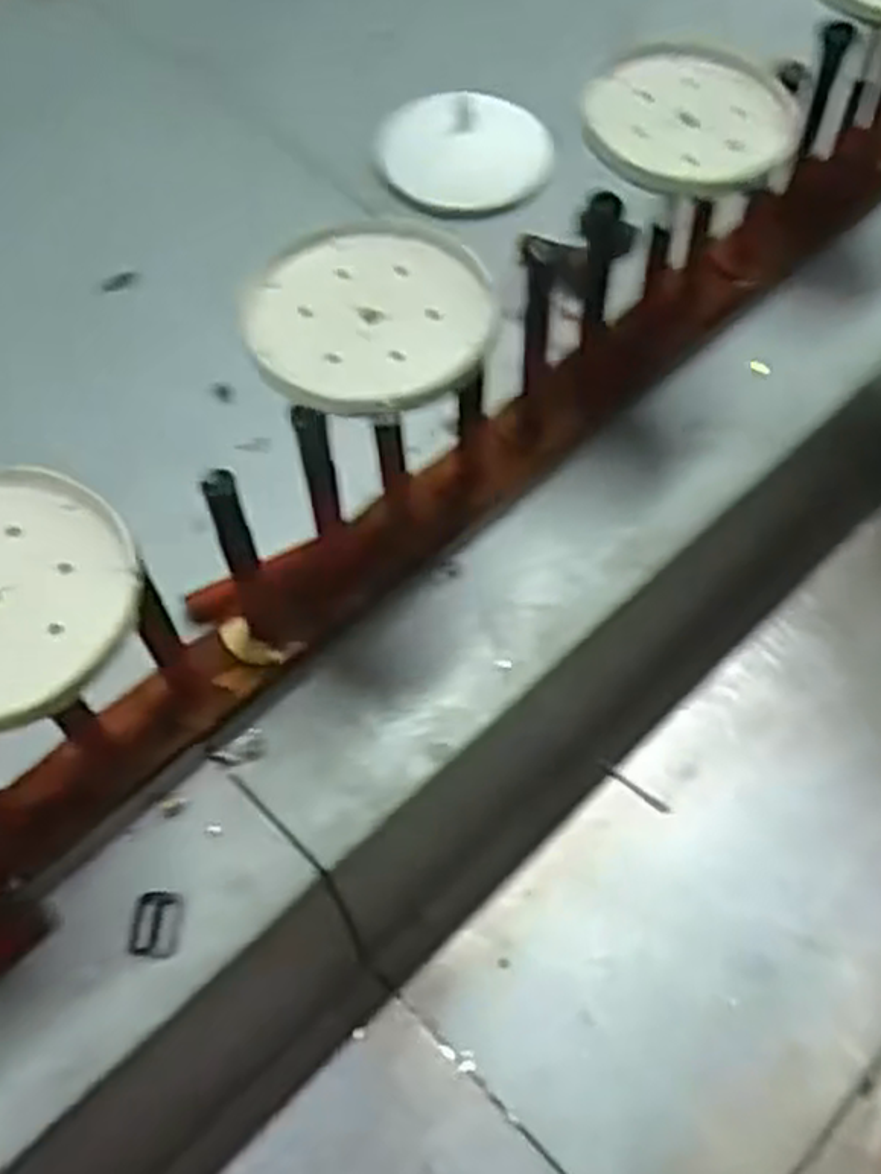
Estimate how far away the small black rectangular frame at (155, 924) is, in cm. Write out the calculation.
Opposite edges: (155, 890), (155, 959)
True size ≈ 3.4 cm
Size in pixels = 959 - 890 = 69 px
Focal length ≈ 1110 px
Distance from the camera = focal length * true size / size in pixels = 1110 * 3.4 / 69 = 54.7 cm
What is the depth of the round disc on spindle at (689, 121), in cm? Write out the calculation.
Opposite edges: (580, 118), (800, 118)
True size ≈ 11.7 cm
Size in pixels = 800 - 580 = 220 px
Distance from the camera = focal length * true size / size in pixels = 1110 * 11.7 / 220 = 59.0 cm
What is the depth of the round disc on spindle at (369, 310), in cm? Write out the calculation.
Opposite edges: (239, 321), (498, 321)
True size ≈ 11.7 cm
Size in pixels = 498 - 239 = 259 px
Distance from the camera = focal length * true size / size in pixels = 1110 * 11.7 / 259 = 50.1 cm
